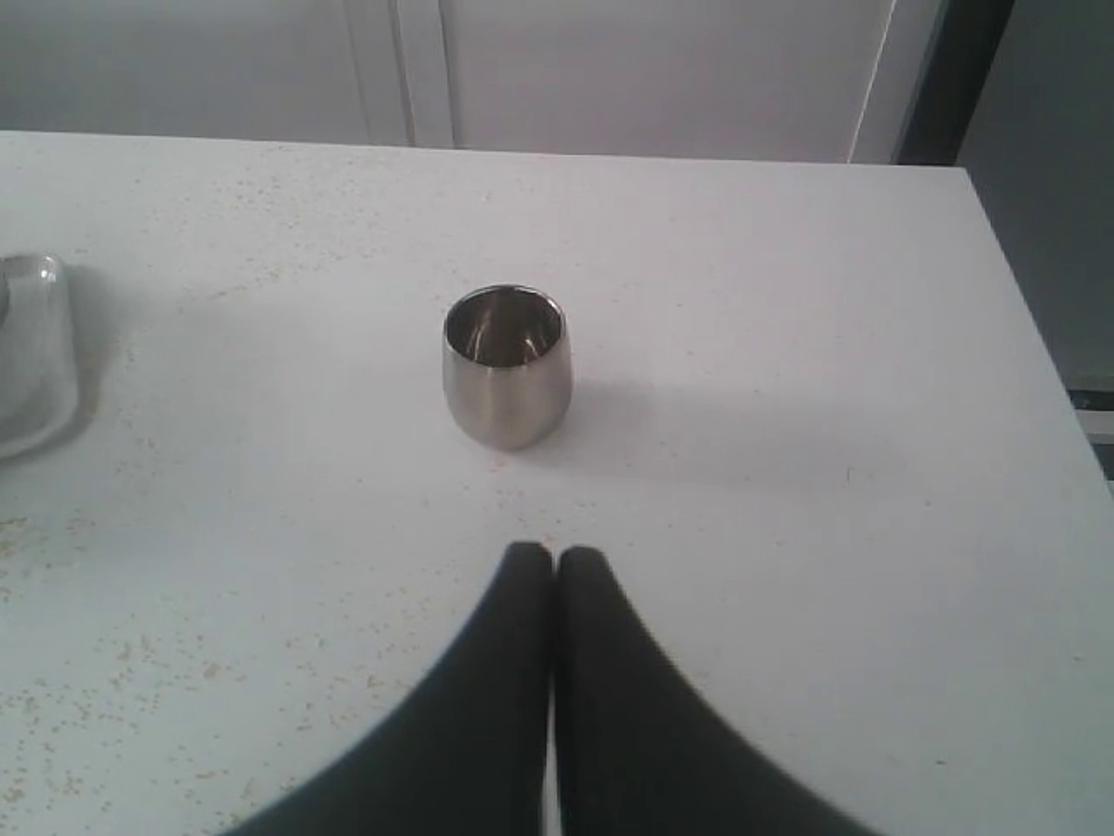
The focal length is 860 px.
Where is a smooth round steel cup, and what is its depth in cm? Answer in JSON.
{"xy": [516, 413], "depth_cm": 47.0}
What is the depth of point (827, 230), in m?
0.639
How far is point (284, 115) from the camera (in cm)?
116.3
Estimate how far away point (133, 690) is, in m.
0.406
